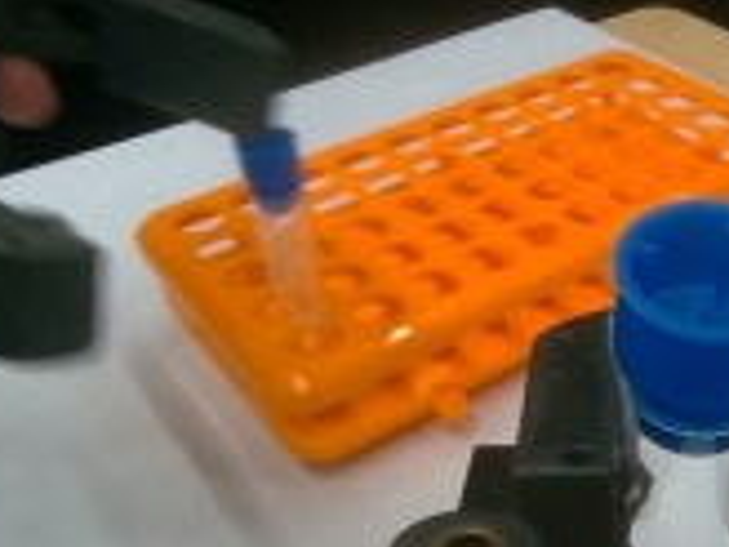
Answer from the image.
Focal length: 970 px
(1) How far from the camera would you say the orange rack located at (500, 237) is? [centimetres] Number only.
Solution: 34.4
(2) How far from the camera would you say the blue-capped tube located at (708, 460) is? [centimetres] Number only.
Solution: 8.3
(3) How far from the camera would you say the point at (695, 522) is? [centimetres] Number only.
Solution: 8.6
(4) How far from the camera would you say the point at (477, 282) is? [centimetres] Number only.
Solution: 32.5
